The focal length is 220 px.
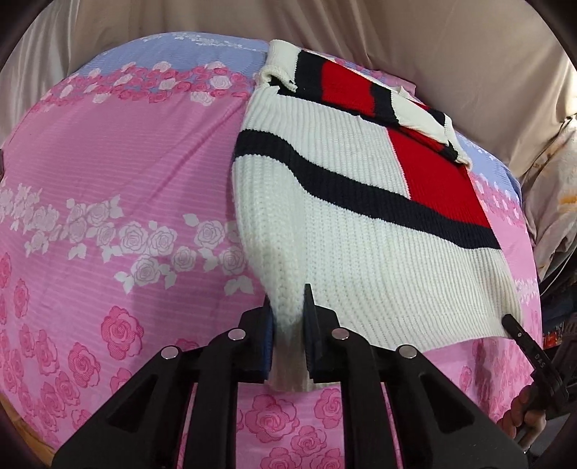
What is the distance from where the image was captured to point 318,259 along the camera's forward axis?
0.551ft

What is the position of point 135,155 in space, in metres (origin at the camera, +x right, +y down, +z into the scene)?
(-0.150, -0.079, 0.173)

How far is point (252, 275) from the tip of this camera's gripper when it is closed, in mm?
37

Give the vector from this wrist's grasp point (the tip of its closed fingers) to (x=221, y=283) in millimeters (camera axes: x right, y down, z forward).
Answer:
(-46, -1, 19)

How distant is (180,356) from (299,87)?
339mm

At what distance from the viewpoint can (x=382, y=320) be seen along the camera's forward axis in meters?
0.158

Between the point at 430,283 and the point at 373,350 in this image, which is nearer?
the point at 373,350

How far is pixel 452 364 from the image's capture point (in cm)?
15.3

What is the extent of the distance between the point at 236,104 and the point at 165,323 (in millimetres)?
250

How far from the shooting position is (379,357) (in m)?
0.069

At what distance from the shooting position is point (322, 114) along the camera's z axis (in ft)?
0.883

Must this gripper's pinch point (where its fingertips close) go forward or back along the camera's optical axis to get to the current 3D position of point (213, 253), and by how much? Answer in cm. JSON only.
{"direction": "forward", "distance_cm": 2.7}

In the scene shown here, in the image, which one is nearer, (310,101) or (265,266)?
(265,266)

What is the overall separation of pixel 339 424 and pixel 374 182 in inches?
9.35

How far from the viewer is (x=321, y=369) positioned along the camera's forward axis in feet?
0.214

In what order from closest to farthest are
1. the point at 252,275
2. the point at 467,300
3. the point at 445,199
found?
the point at 252,275, the point at 467,300, the point at 445,199

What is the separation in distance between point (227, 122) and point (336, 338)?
0.235 metres

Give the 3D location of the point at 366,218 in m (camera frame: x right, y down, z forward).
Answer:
(0.076, -0.016, 0.201)

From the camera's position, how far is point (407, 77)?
424 mm

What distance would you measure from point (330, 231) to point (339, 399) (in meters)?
0.137

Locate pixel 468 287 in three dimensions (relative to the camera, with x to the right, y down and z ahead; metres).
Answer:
(0.211, 0.060, 0.189)

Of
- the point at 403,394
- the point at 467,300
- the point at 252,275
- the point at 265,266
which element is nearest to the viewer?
the point at 403,394

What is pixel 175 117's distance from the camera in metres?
0.209

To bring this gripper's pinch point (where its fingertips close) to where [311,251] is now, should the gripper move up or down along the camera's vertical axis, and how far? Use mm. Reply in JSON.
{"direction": "up", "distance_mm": 23}

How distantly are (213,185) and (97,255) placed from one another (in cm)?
11.6

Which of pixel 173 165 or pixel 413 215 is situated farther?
pixel 413 215

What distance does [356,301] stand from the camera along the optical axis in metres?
0.160
